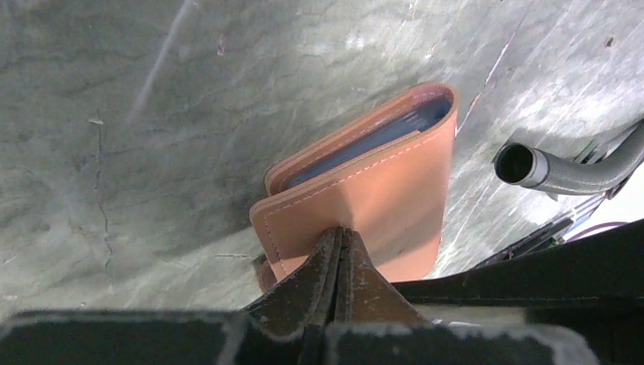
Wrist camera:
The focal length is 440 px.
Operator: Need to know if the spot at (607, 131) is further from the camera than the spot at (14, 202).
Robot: yes
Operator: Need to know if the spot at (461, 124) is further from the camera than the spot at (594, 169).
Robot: no
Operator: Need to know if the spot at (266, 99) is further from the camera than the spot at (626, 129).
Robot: no
